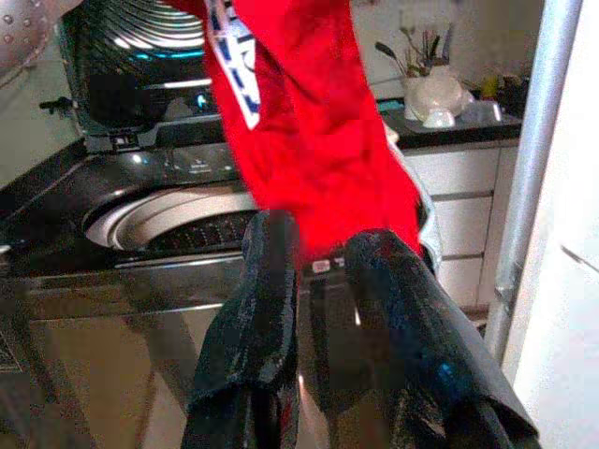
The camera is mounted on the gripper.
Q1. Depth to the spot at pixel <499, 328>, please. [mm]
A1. That's 392 millimetres.

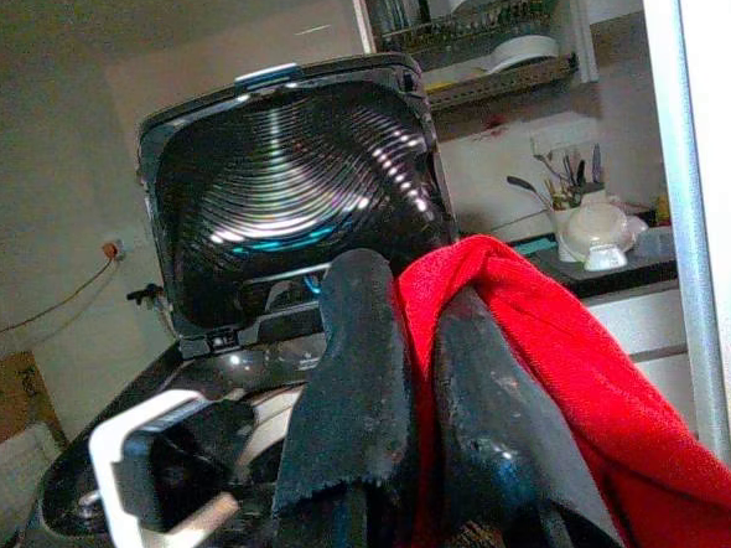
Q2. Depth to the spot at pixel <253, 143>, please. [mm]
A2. That's 799 millimetres.

